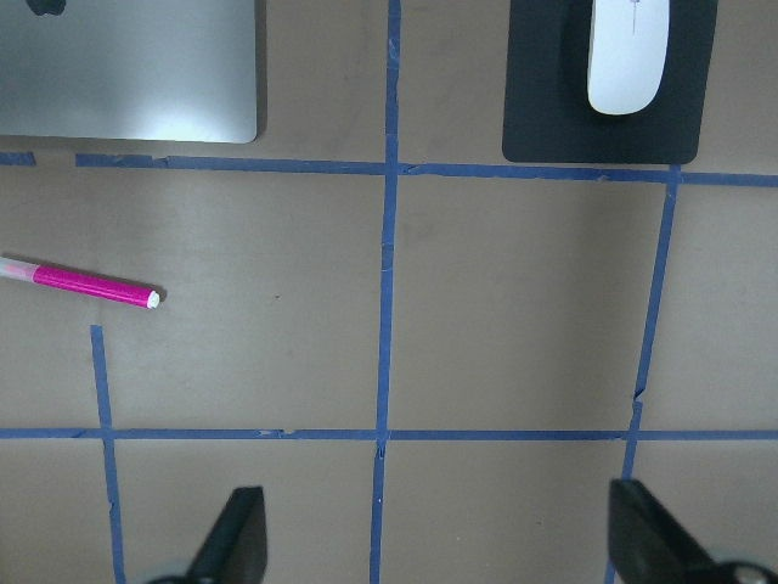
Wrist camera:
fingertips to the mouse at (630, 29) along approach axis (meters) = 0.283
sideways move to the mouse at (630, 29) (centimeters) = right 16.7
